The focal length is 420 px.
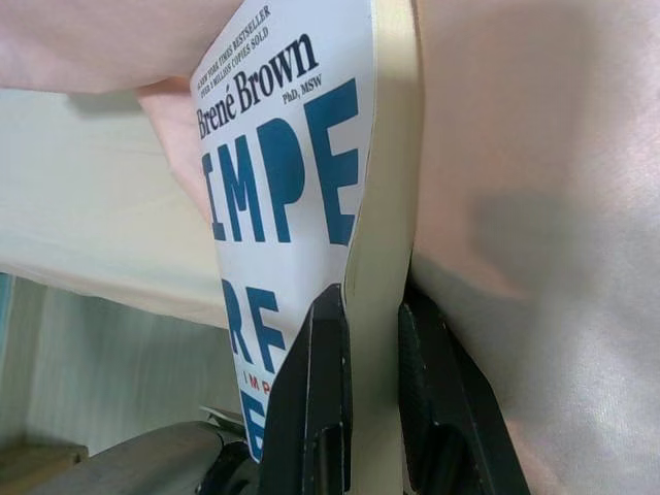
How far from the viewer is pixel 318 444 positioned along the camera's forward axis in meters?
0.064

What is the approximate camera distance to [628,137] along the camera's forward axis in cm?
6.5

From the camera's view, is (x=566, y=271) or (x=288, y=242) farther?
(x=288, y=242)

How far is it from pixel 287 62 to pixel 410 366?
82 millimetres

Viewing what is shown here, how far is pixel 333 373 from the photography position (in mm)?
72

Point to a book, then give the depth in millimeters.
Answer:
(299, 197), 114 millimeters

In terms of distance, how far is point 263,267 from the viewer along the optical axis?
13.9 cm

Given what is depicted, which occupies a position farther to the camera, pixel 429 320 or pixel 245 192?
pixel 245 192

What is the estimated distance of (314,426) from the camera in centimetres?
6.6

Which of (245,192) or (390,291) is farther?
(245,192)

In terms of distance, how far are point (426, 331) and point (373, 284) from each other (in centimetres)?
1.4

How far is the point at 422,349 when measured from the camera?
7.9 cm

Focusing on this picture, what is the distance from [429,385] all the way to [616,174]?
0.047 meters

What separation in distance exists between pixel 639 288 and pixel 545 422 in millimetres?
33

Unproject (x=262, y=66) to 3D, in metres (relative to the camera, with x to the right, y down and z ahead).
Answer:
(-0.020, -0.051, 0.121)

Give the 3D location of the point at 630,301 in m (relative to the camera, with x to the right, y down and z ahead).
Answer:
(0.051, 0.010, 0.070)

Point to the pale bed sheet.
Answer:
(93, 205)

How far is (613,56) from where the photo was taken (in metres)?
0.067

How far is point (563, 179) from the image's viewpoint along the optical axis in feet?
0.242
